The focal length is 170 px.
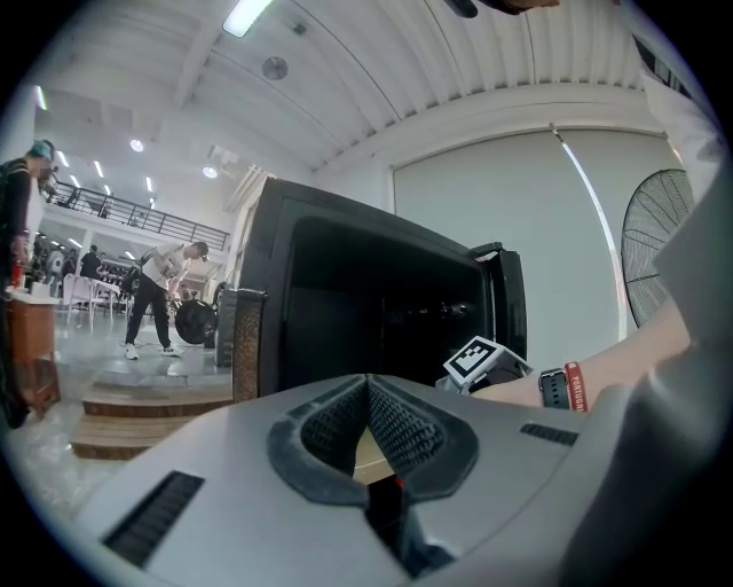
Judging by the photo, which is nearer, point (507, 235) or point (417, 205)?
point (507, 235)

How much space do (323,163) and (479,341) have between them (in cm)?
327.2

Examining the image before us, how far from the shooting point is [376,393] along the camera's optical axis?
0.314 ft

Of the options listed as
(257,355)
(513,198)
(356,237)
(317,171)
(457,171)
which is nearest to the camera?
(257,355)

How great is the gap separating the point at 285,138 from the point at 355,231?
295.0cm

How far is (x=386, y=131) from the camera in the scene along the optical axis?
5.967 ft

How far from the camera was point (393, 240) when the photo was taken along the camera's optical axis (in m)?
0.228

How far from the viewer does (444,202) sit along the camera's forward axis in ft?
5.383

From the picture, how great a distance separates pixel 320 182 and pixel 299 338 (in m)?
2.984

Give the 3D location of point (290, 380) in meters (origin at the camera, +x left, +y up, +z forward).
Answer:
(0.205, -0.235, 0.411)

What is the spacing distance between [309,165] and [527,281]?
3361 mm

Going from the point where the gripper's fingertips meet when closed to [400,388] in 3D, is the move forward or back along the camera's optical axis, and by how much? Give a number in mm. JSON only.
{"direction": "back", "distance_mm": 21}

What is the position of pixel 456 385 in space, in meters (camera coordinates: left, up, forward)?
(-0.109, -0.116, 0.185)

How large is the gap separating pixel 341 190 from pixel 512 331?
256.8 cm

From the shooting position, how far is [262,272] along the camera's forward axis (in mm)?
145

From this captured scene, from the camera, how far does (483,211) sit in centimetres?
140.4

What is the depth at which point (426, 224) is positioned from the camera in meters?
1.731

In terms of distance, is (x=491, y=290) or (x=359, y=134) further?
(x=359, y=134)

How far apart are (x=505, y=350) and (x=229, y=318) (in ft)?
8.205

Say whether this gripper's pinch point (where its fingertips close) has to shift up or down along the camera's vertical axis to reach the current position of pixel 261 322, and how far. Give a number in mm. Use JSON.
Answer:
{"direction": "up", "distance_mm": 26}

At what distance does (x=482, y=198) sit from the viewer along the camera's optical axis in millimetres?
1420

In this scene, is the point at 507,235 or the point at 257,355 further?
the point at 507,235

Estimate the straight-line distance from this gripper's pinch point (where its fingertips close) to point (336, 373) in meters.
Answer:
0.421

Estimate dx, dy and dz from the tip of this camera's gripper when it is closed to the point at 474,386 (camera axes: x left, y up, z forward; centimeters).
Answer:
(-11.5, -5.6, 5.7)

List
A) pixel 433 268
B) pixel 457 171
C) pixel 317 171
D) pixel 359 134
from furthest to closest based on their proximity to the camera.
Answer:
pixel 317 171 → pixel 359 134 → pixel 457 171 → pixel 433 268

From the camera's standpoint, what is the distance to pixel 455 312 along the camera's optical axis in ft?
1.178

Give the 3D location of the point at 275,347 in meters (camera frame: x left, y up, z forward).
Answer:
(0.082, -0.050, 0.141)
